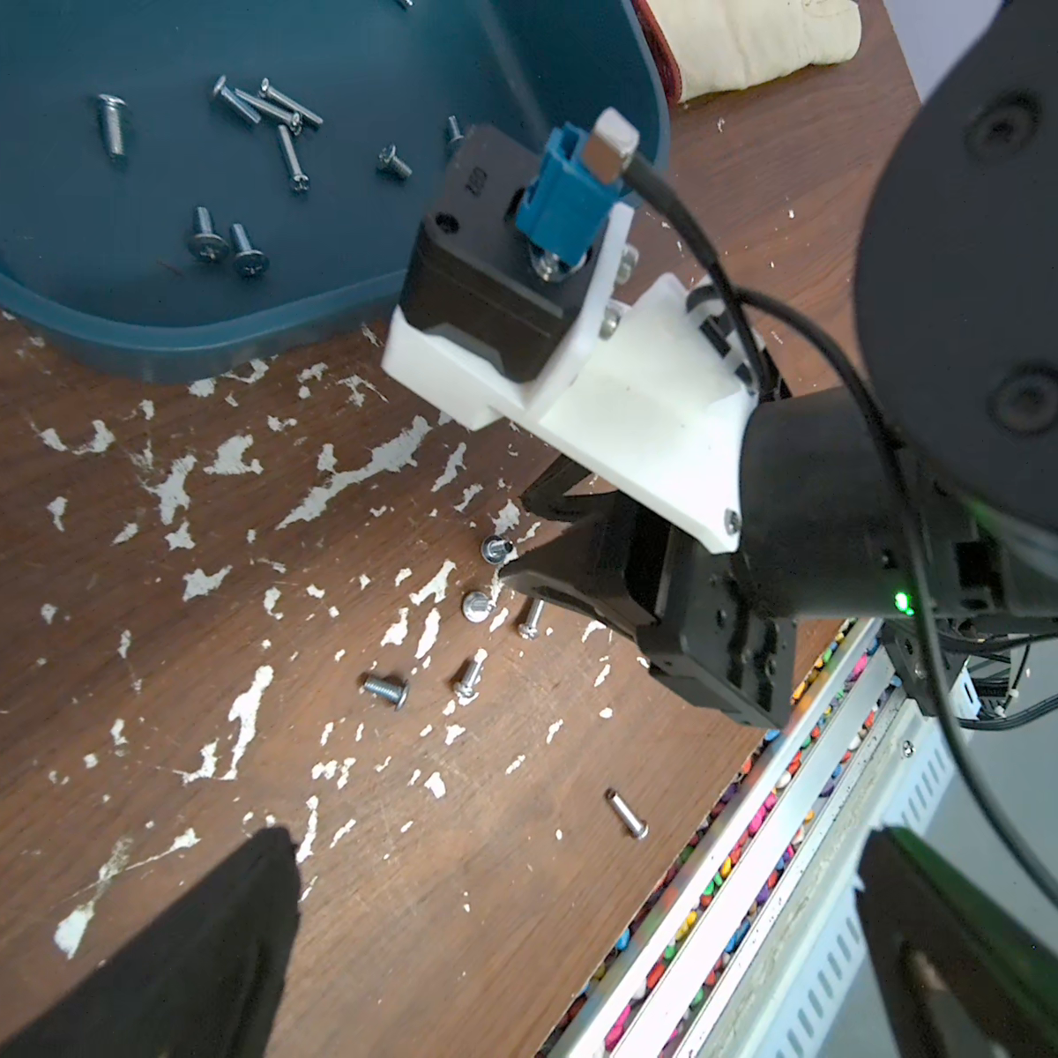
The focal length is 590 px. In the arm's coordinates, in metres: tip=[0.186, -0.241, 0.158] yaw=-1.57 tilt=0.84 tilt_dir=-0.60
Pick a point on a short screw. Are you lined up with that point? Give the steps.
Short screw: pixel (209, 248)
Spot straight below the gripper: (359, 740)
Gap right in the picture ≈ -0.063 m
Gap up in the picture ≈ 0.157 m
Picture right, in the arm's axes = (cos(yaw), sin(yaw)) = (cos(-1.57), sin(-1.57)) = (0.001, -1.000)
Picture up, in the arm's axes = (-sin(yaw), cos(yaw)) = (1.000, 0.001)
Move = gap right · picture right + gap up · picture up = -0.063 · (0.001, -1.000) + 0.157 · (1.000, 0.001) = (0.157, 0.063) m
Target = tip + move = (0.186, -0.241) + (0.157, 0.063) = (0.343, -0.178) m
Length of the move = √(0.157² + 0.063²) = 0.169 m
Lined up (within 0.02 m)? 0.169 ≥ 0.02, so no
